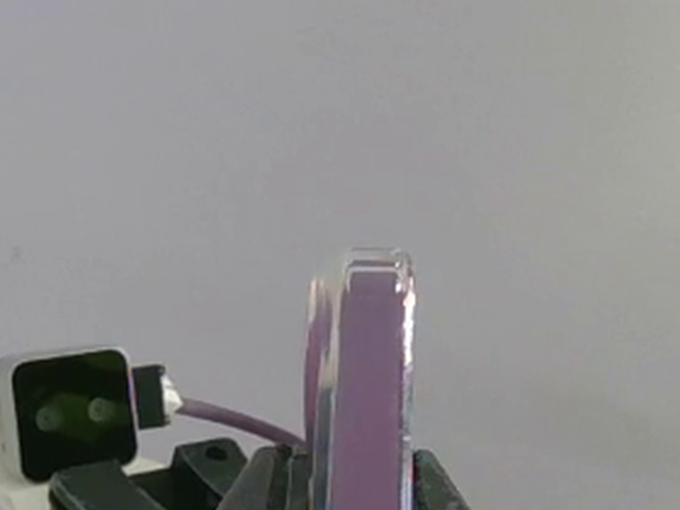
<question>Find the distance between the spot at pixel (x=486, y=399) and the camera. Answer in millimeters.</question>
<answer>810 mm</answer>
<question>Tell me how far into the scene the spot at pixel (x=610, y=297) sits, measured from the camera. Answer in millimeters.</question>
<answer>833 mm</answer>
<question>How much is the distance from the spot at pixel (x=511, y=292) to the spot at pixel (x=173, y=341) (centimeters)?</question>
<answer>26.2 cm</answer>
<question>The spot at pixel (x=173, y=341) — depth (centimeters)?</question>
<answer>78.5 cm</answer>
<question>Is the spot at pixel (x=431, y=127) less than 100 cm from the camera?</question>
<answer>yes</answer>
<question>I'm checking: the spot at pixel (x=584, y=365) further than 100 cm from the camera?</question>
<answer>no</answer>
